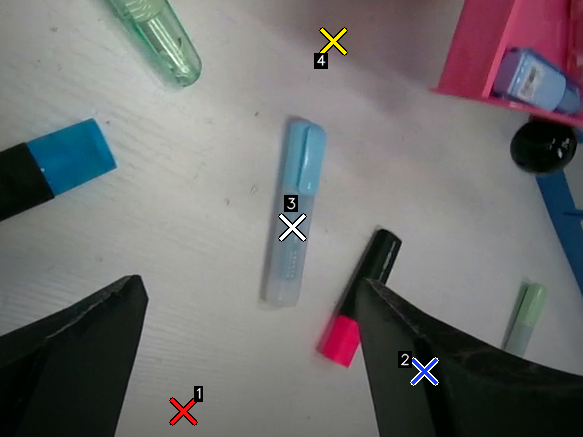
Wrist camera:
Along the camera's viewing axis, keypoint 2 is 3.4in out.
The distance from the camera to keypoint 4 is 11.8in.
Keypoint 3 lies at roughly 11.1in from the camera.
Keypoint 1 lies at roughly 10.4in from the camera.
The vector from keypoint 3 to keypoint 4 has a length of 5.0in.
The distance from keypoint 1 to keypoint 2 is 8.6in.
